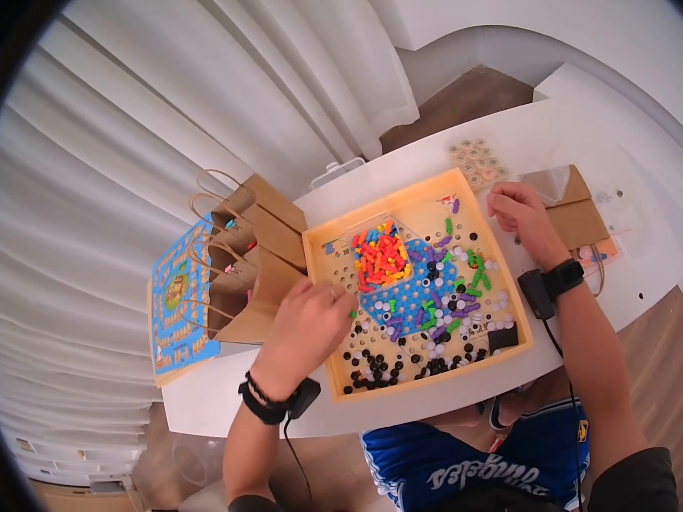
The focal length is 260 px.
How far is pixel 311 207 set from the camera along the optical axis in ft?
1.761

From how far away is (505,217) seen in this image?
12.44 inches

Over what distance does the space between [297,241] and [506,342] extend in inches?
16.62

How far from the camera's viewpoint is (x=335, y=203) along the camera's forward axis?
1.686ft

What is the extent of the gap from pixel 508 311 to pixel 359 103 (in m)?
0.869

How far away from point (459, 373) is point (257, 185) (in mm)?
422

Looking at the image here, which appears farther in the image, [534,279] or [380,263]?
[380,263]

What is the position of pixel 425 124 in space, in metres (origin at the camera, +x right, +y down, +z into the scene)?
(0.439, -0.722, 1.249)

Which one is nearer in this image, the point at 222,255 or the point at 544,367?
the point at 544,367

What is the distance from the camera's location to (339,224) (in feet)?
1.545

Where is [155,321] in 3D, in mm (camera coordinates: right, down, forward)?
(-438, 141, 486)

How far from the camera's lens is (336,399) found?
13.58 inches

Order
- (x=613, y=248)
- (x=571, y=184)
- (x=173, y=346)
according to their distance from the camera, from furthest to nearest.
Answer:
(x=173, y=346)
(x=571, y=184)
(x=613, y=248)

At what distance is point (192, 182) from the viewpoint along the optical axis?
70.6 cm

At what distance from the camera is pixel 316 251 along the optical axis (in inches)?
19.29

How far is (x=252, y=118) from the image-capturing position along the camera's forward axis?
70.8 centimetres

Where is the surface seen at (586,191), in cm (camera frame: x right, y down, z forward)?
(41.2, -12.0, 29.1)

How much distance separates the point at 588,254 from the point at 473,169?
0.241 meters

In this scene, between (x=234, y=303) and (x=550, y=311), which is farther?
(x=234, y=303)

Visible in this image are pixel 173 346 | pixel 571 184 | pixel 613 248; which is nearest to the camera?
pixel 613 248

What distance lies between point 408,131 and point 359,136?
20.10 inches

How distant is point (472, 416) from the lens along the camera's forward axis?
67.0 centimetres

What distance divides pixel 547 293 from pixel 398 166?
34.3 centimetres
